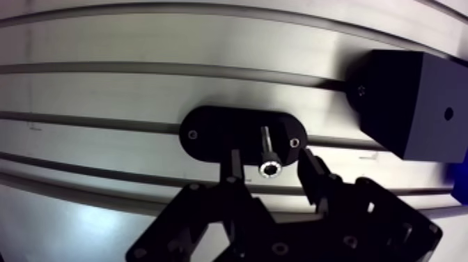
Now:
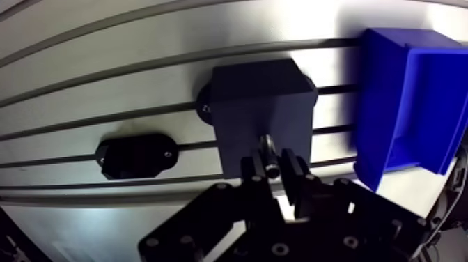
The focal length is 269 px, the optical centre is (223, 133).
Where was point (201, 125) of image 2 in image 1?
[341, 115]
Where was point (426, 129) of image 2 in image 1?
out of view
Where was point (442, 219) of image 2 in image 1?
out of view
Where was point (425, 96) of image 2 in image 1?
out of view
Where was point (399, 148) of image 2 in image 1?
out of view
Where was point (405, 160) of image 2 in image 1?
out of view
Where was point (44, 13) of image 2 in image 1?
out of view
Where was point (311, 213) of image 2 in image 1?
on the gripper
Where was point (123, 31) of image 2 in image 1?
out of view
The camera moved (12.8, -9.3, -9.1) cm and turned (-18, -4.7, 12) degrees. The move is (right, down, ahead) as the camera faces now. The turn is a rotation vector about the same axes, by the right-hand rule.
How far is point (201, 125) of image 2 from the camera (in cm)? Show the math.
Match in image 1: (341, 115)
Lens distortion: too large to triangulate
Depth by eye: about 27.8 cm
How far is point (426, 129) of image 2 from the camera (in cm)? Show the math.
Match in image 1: out of view, so can't triangulate
Depth by eye: about 24.8 cm
